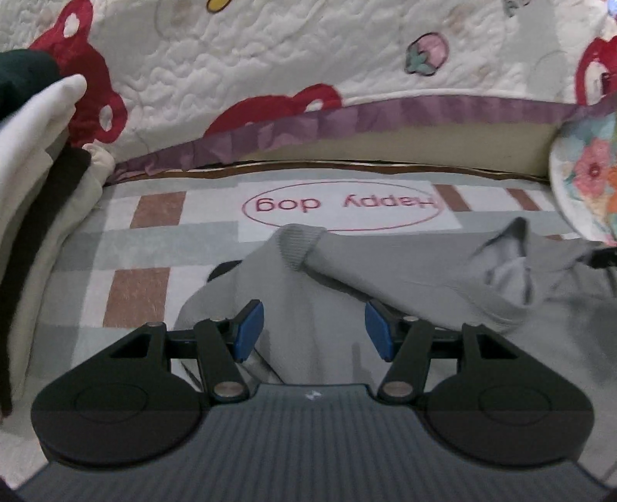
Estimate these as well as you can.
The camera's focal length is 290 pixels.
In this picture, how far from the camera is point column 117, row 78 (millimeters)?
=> around 280 millimeters
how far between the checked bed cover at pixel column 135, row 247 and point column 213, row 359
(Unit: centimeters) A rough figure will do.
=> around 28 centimeters
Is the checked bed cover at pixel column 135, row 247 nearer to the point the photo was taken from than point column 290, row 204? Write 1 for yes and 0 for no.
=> 1
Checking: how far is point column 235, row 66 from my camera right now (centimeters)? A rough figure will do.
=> around 31 centimeters
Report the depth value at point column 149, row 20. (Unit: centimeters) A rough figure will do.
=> around 23 centimeters
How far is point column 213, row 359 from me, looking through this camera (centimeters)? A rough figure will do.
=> around 7 centimeters
